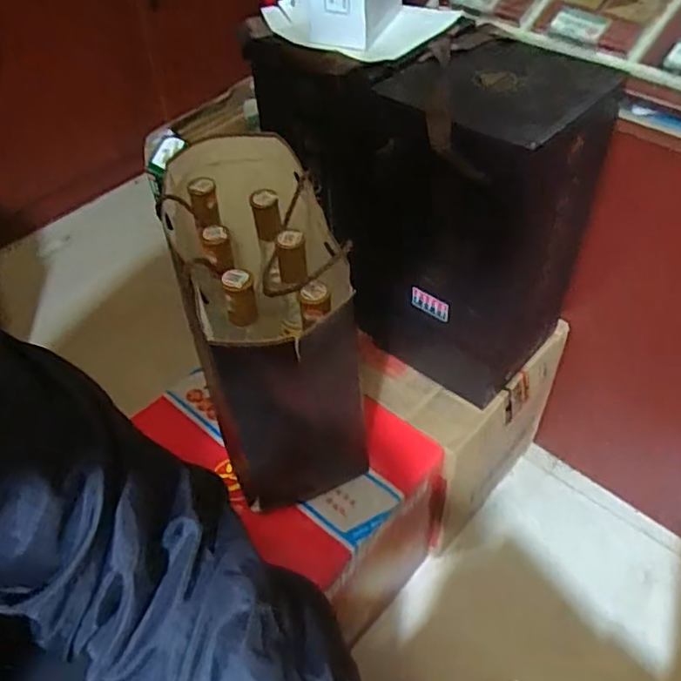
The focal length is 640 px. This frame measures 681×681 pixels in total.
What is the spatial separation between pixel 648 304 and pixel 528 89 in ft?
1.25

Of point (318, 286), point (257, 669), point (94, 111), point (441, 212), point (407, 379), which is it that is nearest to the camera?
point (257, 669)

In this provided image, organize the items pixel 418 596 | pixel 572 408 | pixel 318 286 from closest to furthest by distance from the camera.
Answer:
pixel 318 286
pixel 418 596
pixel 572 408

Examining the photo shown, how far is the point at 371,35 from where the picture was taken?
641 millimetres

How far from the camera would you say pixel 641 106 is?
647mm

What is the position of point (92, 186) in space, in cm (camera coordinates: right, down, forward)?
(-55.8, -34.6, 144.6)

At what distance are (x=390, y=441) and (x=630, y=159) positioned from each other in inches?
16.13

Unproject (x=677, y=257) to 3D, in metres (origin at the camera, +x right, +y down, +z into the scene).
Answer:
(0.399, -0.098, 0.760)

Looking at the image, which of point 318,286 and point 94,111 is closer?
point 318,286

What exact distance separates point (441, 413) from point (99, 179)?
40.87 inches

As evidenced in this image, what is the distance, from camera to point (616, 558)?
93.6cm

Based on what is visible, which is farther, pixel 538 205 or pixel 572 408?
pixel 572 408

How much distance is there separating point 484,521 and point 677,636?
0.29m

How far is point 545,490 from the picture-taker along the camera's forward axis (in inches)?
39.90

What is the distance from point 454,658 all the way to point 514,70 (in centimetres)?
74.2

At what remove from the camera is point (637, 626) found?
86.7 centimetres

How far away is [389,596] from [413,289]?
0.46 metres

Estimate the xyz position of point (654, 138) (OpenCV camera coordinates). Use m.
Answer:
(0.317, -0.204, 0.648)

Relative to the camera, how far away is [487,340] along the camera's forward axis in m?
0.69

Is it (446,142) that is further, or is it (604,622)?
(604,622)

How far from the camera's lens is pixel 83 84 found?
137.6cm

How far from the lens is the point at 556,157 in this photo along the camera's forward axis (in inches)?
21.98

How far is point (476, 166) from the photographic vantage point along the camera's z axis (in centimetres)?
57.7
